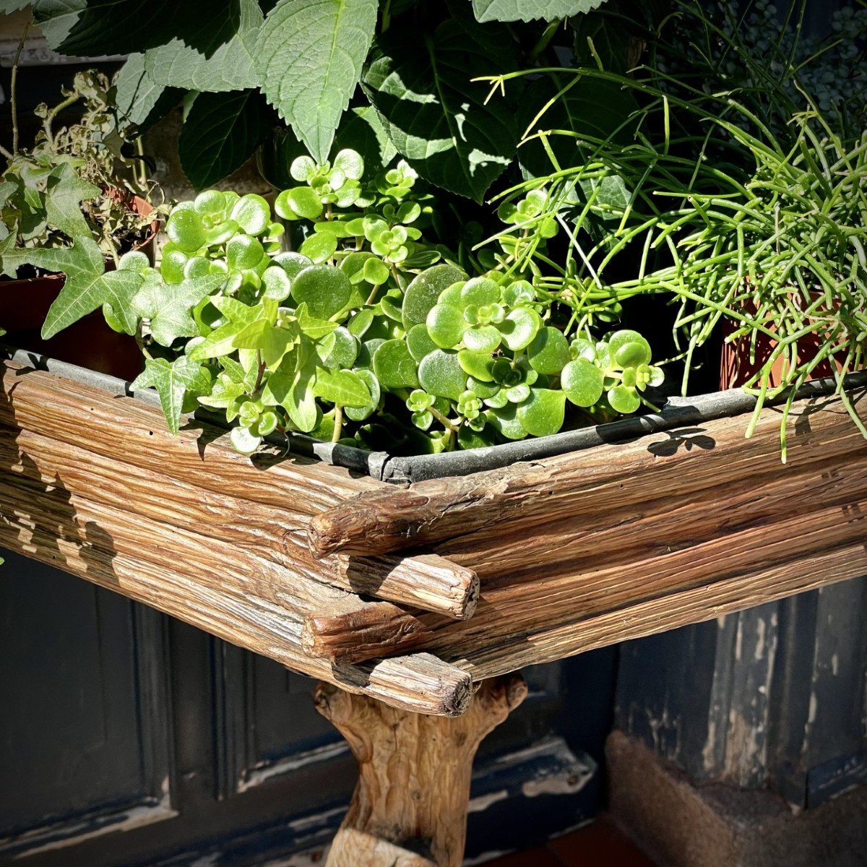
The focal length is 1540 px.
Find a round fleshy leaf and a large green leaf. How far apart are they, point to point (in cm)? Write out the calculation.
Round fleshy leaf: pixel (426, 292), depth ~ 92.5 cm
Large green leaf: pixel (446, 103), depth ~ 101.0 cm
Gap across the image ~ 13.2 cm
Depth gap = 101.0 - 92.5 = 8.5 cm
Straight-line distance = sqrt(gap across the image**2 + depth gap**2) = sqrt(13.2**2 + 8.5**2) = 15.7 cm
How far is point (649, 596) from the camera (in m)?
0.977
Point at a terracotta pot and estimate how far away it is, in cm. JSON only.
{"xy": [763, 352], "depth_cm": 103.1}
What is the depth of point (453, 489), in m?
0.852
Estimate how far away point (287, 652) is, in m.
0.883
